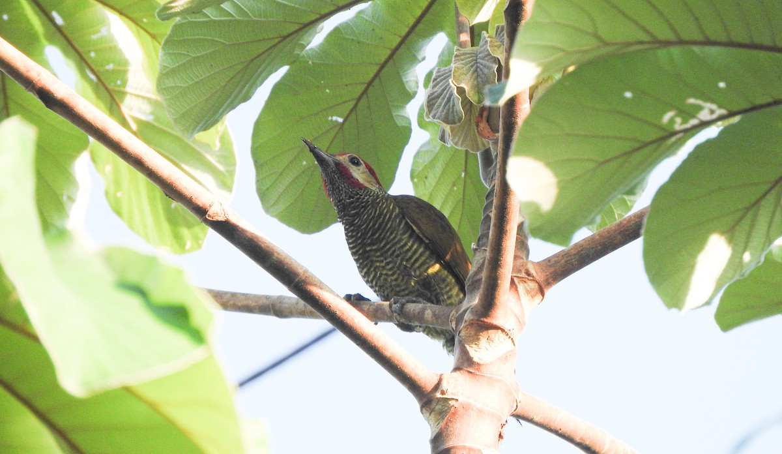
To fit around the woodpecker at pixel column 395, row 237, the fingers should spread 7.9 cm.
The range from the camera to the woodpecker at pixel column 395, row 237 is 91.5 cm.
